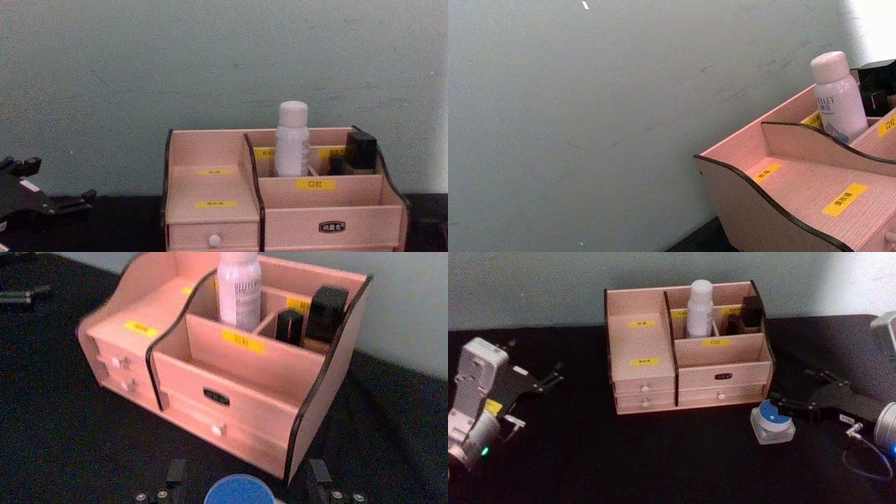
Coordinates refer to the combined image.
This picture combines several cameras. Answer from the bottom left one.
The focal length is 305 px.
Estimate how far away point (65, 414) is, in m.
0.370
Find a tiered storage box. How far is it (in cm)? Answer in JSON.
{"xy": [220, 380], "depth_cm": 27.4}
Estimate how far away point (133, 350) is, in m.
0.327
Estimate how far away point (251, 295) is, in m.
0.301
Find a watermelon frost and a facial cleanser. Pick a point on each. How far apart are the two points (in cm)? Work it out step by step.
Watermelon frost: pixel (326, 310), depth ≈ 26.2 cm
Facial cleanser: pixel (240, 273), depth ≈ 28.5 cm
Offset in the image plane ≈ 8.4 cm
Depth offset = 28.5 − 26.2 = 2.3 cm
Total distance = √(offset in the image plane² + depth offset²) = √(8.4² + 2.3²) = 8.7 cm
